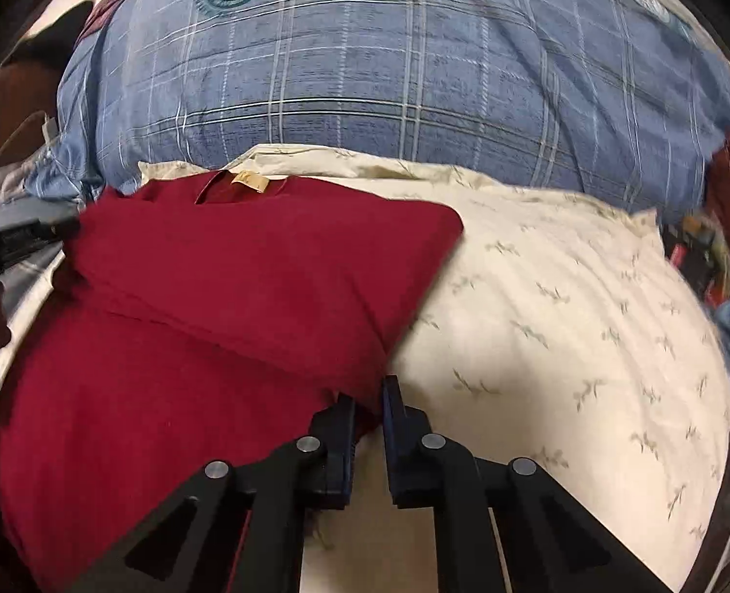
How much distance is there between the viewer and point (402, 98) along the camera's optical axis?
0.272m

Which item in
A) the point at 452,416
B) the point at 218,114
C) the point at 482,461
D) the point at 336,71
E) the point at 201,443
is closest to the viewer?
the point at 482,461

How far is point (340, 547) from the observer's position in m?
0.085

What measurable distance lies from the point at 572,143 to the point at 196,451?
41.4 centimetres

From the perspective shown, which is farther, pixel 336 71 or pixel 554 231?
pixel 336 71

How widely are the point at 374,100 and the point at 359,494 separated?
345mm

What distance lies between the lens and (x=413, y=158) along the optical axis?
307 millimetres

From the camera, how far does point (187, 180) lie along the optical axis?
0.972ft

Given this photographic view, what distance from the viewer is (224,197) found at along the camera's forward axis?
0.270 meters

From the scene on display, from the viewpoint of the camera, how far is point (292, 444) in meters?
0.073

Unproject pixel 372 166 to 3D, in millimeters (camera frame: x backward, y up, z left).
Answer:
(-299, 139, -8)

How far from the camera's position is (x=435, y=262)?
0.178 m

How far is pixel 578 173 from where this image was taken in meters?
0.261

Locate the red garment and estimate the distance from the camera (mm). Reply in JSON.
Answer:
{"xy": [189, 315], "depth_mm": 137}

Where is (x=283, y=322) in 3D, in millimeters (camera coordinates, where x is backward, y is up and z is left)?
(-127, -11, 36)

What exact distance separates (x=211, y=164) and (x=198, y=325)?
0.319m

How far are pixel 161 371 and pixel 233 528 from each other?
105mm

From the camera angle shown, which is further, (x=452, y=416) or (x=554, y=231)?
(x=554, y=231)

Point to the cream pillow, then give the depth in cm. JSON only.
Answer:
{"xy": [553, 340], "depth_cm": 14.8}
